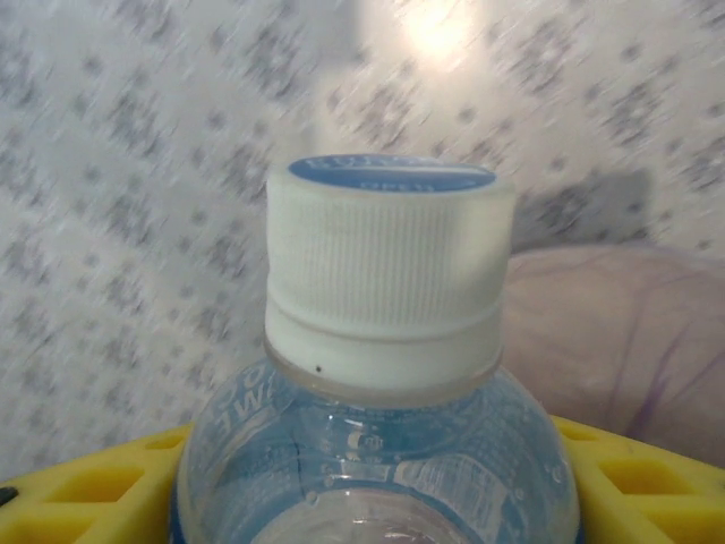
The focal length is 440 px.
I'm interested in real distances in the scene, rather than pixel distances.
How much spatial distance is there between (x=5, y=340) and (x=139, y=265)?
0.636ft

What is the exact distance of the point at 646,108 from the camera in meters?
0.325

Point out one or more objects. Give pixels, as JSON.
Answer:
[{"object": "clear white-capped plastic bottle", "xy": [383, 340]}]

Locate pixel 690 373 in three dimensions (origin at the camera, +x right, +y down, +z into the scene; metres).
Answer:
(0.241, 0.074, 0.323)

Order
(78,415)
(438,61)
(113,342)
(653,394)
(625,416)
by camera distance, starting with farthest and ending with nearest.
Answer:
(78,415)
(113,342)
(625,416)
(653,394)
(438,61)

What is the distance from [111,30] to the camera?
0.291 meters

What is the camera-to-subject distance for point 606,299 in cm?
34.0

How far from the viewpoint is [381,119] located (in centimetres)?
32.9

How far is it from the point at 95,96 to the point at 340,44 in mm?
180

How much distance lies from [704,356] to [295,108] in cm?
33.8

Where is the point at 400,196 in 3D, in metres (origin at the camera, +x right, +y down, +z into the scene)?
(0.006, -0.012, 0.069)

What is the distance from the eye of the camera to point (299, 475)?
0.074 m

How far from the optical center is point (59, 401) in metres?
0.517

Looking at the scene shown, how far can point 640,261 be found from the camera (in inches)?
11.96

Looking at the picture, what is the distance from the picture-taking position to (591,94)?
1.047 feet

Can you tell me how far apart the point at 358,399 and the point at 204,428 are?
2.9 cm

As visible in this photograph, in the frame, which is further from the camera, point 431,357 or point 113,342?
point 113,342

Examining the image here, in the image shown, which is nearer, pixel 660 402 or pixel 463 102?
pixel 463 102
